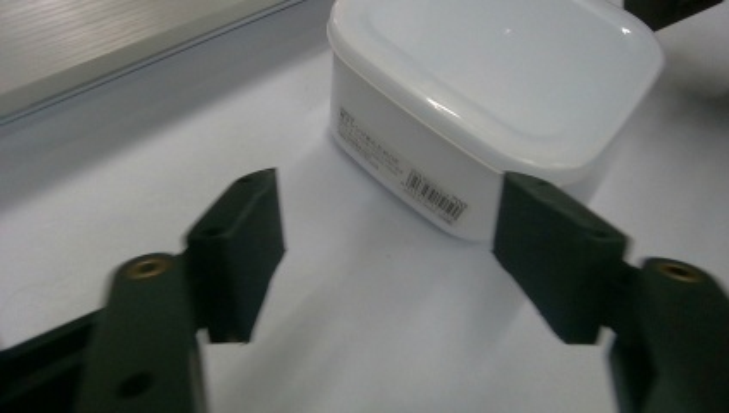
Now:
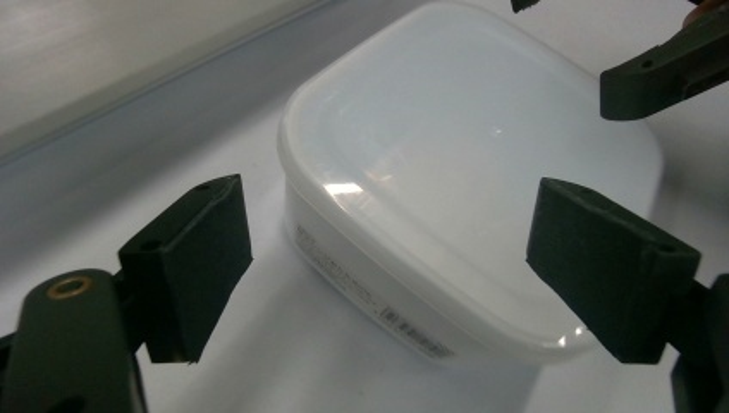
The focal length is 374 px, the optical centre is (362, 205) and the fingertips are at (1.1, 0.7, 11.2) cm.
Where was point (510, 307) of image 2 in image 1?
[522, 144]
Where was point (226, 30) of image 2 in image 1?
out of view
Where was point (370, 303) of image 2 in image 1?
[397, 173]
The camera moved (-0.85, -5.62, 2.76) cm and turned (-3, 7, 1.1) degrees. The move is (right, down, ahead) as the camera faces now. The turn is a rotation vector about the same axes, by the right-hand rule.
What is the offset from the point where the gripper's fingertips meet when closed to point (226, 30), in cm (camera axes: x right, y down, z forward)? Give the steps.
Match in image 1: out of view, so can't triangulate
Estimated depth ≈ 18.9 cm
Right of the camera ≈ -7.0 cm
Down from the camera ≈ -9.0 cm
Offset = (right, down, depth) - fingertips = (-7.0, -9.0, 18.9) - (1.1, 0.7, 11.2) = (-8.1, -9.7, 7.7) cm
Is that point where the fingertips would close? no
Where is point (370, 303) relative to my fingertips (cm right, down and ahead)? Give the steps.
Match in image 1: (397, 173)
Lens distortion: small
With the camera's turn undone = (397, 173) rotated by (3, -7, -1.1) degrees = (350, 153)
Disparity in y = 153 - 303 = -150 px
Pixels from centre = 153 - 205 = -52 px
Depth = (focal length × move down - pixels from centre × move ahead) / disparity = (374 × (-5.62) - (-52) × 2.76) / (-150) = (-2101.88 - (-143.52)) / (-150) = -1958.36 / (-150) = 13.1 cm
Right of the camera = (x - centre x) × depth / focal length = (370 - 362) × 13.1 / 374 = 0.3 cm
Down from the camera = (y - centre y) × depth / focal length = (303 - 205) × 13.1 / 374 = 3.4 cm
Offset = (right, down, depth) - fingertips = (0.3, 3.4, 13.1) - (1.1, 0.7, 11.2) = (-0.8, 2.7, 1.9) cm
Is that point where the fingertips would close? no
